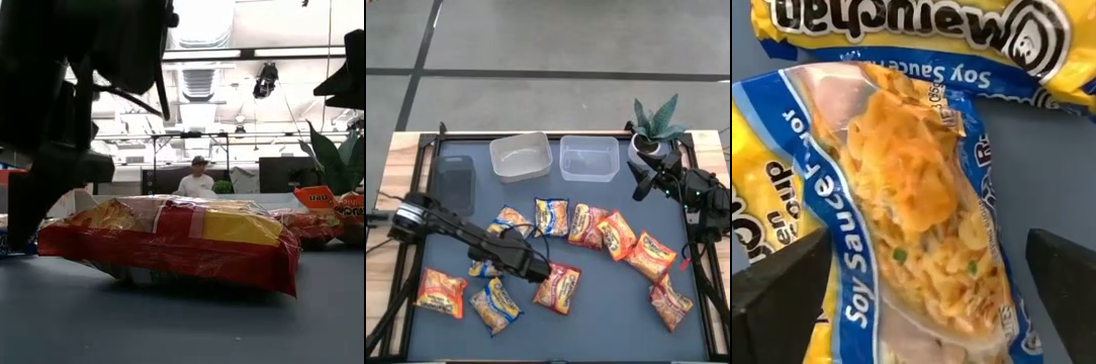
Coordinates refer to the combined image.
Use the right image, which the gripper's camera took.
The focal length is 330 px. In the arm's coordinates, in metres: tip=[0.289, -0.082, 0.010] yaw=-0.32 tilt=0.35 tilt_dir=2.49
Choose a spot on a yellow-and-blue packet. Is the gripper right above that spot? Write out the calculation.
Yellow-and-blue packet: pixel (908, 211)
Where the gripper would land: (930, 242)
Gap right in the image ≈ -0.001 m
Gap up in the image ≈ 0.016 m
Image right, in the arm's axes = (cos(yaw), sin(yaw)) = (cos(-0.32), sin(-0.32)) = (0.949, -0.315)
Image up, in the arm's axes = (-sin(yaw), cos(yaw)) = (0.315, 0.949)
Move = gap right × image right + gap up × image up = -0.001 × (0.949, -0.315) + 0.016 × (0.315, 0.949) = (0.004, 0.015) m
Goal = tip + move = (0.289, -0.082) + (0.004, 0.015) = (0.293, -0.067) m
Length of the move = √(0.004² + 0.015²) = 0.016 m
Lined up (within 0.02 m)? 0.016 < 0.02, so yes
